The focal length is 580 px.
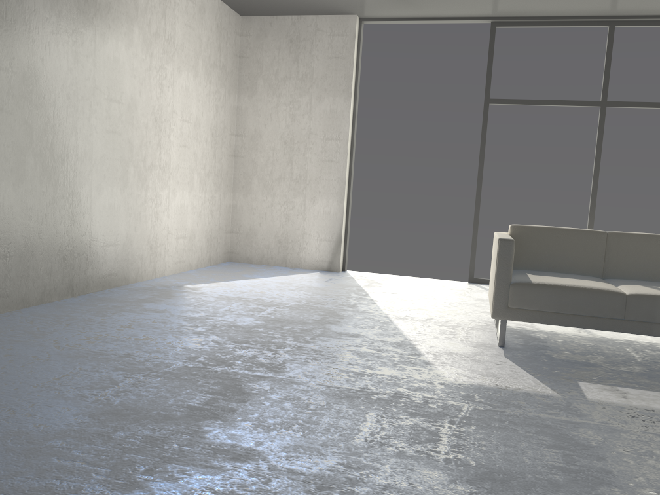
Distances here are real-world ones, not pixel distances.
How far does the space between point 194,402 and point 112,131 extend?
8.42 feet

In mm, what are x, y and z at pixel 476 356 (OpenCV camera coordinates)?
(743, 551, 2936)

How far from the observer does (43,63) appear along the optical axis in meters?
3.33

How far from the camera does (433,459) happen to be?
173 cm

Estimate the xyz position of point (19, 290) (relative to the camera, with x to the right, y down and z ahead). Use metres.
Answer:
(-1.76, 0.24, 3.30)

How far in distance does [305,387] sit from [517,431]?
31.6 inches

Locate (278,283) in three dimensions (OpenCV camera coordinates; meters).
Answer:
(-0.43, 0.30, 4.84)

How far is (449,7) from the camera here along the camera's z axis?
17.1ft

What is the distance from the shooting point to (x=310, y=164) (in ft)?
19.0

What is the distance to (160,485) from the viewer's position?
1477 millimetres

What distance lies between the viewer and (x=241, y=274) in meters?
5.22

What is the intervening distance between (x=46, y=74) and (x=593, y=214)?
4.57 meters

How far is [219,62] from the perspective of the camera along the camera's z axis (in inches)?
216

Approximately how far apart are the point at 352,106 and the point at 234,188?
147 centimetres

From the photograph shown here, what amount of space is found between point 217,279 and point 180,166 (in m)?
1.01

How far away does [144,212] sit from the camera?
4465 millimetres

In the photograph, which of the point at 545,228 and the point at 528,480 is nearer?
the point at 528,480

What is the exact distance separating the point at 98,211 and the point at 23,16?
1.28 metres

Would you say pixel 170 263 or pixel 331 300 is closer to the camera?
pixel 331 300

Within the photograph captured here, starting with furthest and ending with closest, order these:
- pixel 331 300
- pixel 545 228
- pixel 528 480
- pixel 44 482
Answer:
pixel 331 300 → pixel 545 228 → pixel 528 480 → pixel 44 482

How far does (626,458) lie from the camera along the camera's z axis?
71.8 inches

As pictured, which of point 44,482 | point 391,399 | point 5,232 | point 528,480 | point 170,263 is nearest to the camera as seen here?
point 44,482

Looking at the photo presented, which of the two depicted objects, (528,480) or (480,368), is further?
(480,368)
